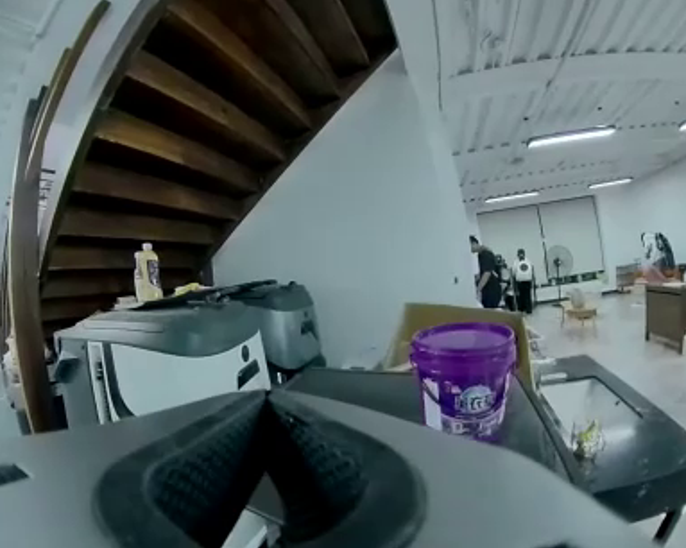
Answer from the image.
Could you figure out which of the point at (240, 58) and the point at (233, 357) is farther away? the point at (240, 58)
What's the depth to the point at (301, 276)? approx. 1.81 meters
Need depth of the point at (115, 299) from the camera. approx. 1.54 meters
